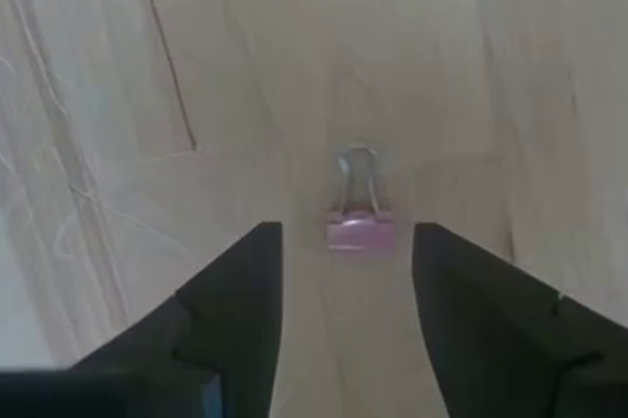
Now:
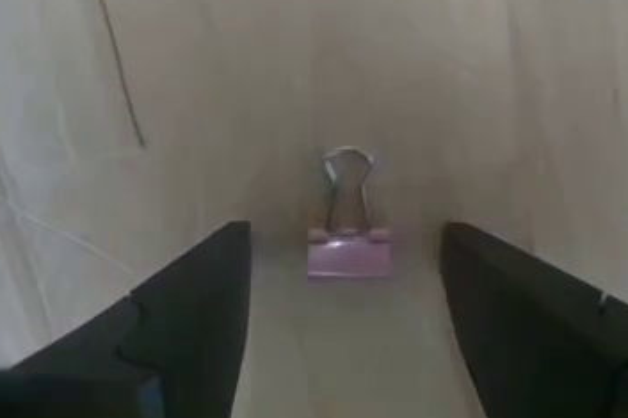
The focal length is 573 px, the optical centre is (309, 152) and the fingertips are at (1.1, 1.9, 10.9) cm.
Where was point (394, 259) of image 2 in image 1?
[397, 235]
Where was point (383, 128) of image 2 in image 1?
[384, 130]
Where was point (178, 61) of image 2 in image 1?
[222, 79]
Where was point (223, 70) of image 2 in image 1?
[257, 86]
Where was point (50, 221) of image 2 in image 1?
[123, 210]
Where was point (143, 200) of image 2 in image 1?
[196, 192]
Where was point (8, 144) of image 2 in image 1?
[88, 149]
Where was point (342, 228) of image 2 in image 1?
[354, 211]
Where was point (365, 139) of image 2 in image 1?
[370, 136]
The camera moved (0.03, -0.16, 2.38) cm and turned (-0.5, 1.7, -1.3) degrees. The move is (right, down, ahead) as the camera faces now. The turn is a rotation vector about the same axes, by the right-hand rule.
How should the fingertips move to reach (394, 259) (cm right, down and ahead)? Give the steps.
In image 1: (397, 235)
Lens distortion: small
Corrected for the turn = (397, 235) rotated by (0.5, -1.7, 1.3) degrees = (378, 231)
Shift in y = 231 - 259 = -28 px
Pixels from centre = 231 - 152 = 79 px
Depth = (focal length × move down - pixels from centre × move ahead) / shift = (573 × (-0.16) - 79 × 2.38) / (-28) = (-91.68 - 188.02) / (-28) = -279.7 / (-28) = 10.0 cm
Right of the camera = (x - centre x) × depth / focal length = (394 - 309) × 10.0 / 573 = 1.5 cm
Down from the camera = (y - centre y) × depth / focal length = (259 - 152) × 10.0 / 573 = 1.9 cm
Offset = (right, down, depth) - fingertips = (1.5, 1.9, 10.0) - (1.1, 1.9, 10.9) = (0.4, 0.0, -0.9) cm
Would the fingertips close on that exact spot? yes
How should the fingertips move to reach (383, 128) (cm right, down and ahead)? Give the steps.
In image 1: (384, 130)
Lens distortion: small, but the point shifts too little to triangulate reliably
Depth by eye ≈ 9.2 cm
Right of the camera = (x - centre x) × depth / focal length = (383 - 309) × 9.2 / 573 = 1.2 cm
Down from the camera = (y - centre y) × depth / focal length = (128 - 152) × 9.2 / 573 = -0.4 cm
Offset = (right, down, depth) - fingertips = (1.2, -0.4, 9.2) - (1.1, 1.9, 10.9) = (0.1, -2.3, -1.7) cm
Would the fingertips close on that exact spot? no
